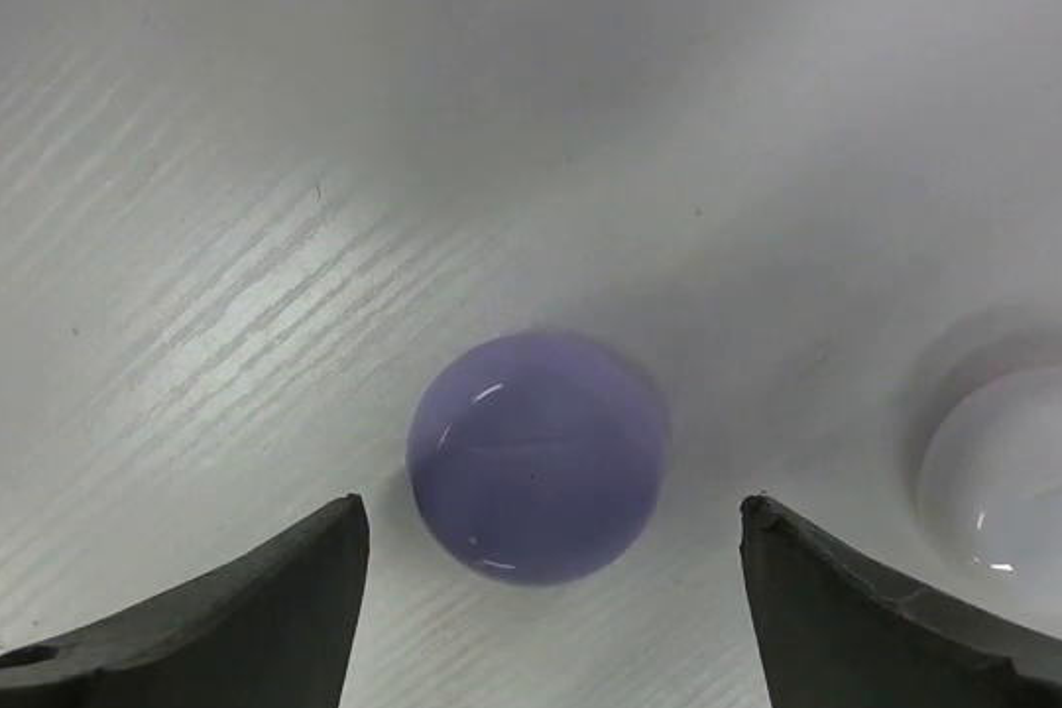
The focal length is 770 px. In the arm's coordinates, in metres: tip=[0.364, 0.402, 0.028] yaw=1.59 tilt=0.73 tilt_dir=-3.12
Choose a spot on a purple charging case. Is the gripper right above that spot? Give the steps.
Purple charging case: at (535, 457)
Where the gripper would land: (553, 512)
Gap right in the image ≈ -0.004 m
Gap up in the image ≈ 0.012 m
Image right, in the arm's axes = (cos(yaw), sin(yaw)) = (cos(1.59), sin(1.59)) = (-0.019, 1.000)
Image up, in the arm's axes = (-sin(yaw), cos(yaw)) = (-1.000, -0.019)
Move = gap right × image right + gap up × image up = -0.004 × (-0.019, 1.000) + 0.012 × (-1.000, -0.019) = (-0.012, -0.004) m
New position = tip + move = (0.364, 0.402) + (-0.012, -0.004) = (0.352, 0.398) m
Distance to move = √((-0.012)² + (-0.004)²) = 0.013 m
Lined up (within 0.02 m)? 0.013 < 0.02, so yes
